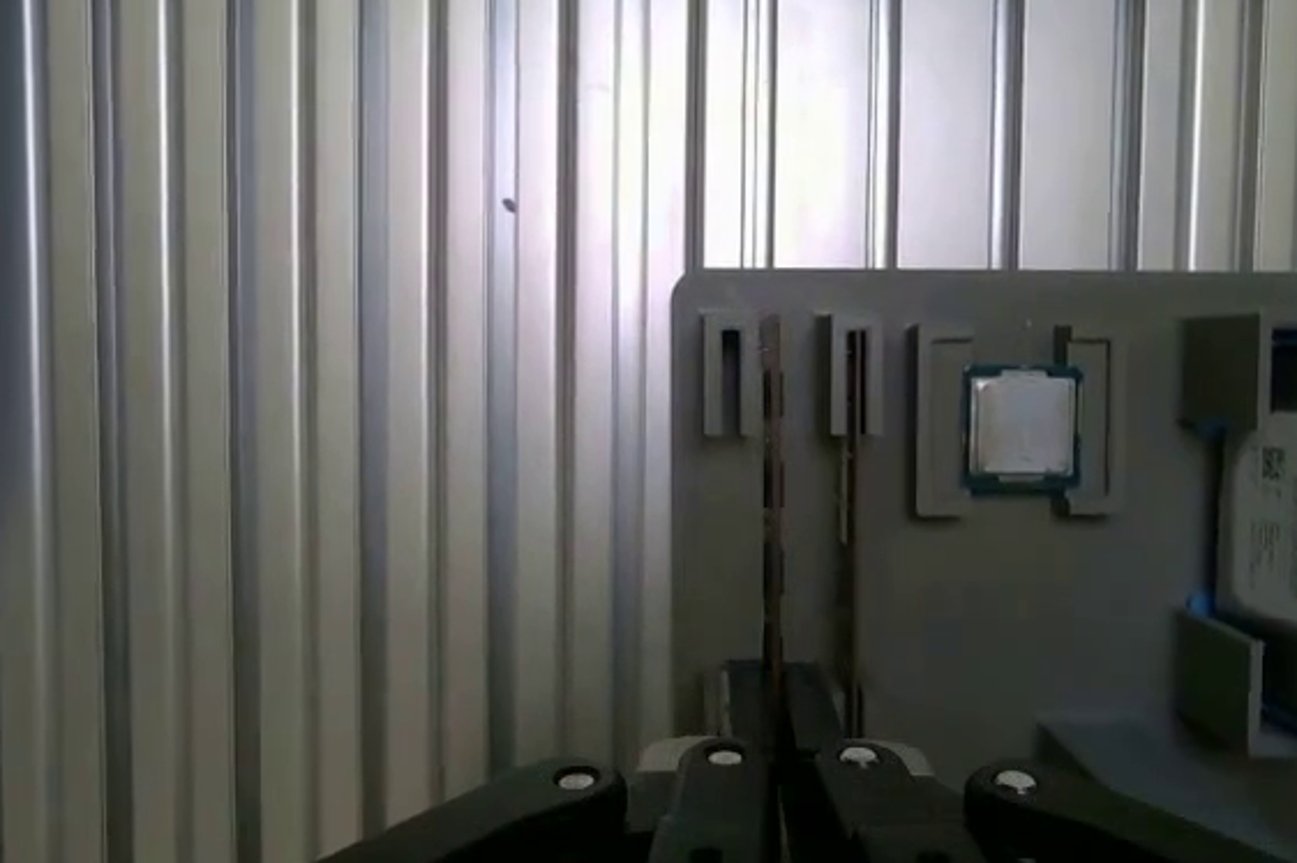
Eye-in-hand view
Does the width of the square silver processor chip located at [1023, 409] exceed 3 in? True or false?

false

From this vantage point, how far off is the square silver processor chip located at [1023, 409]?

27.0 cm

